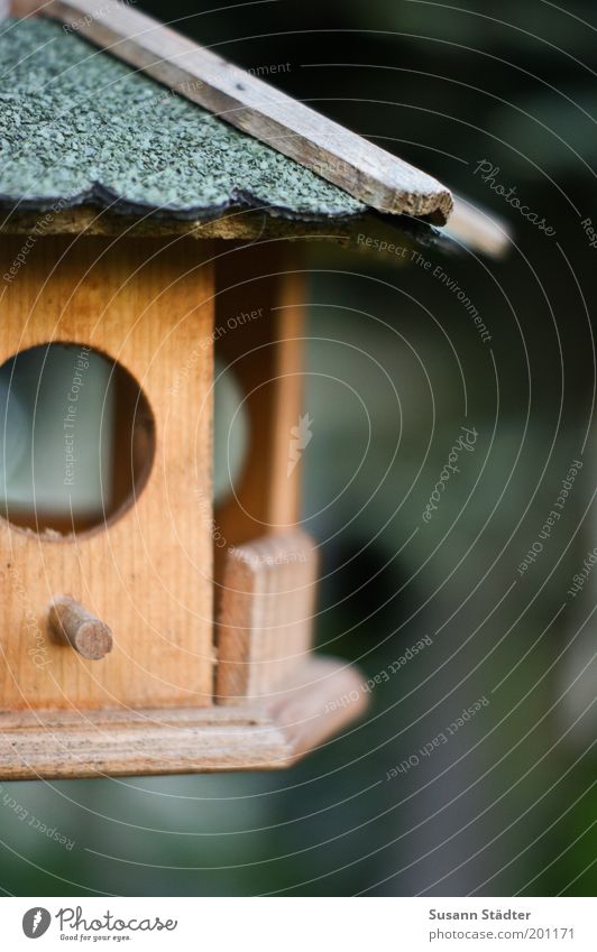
(1) Do you know how wide the wooden perch peg is?
Solution: 11 mm
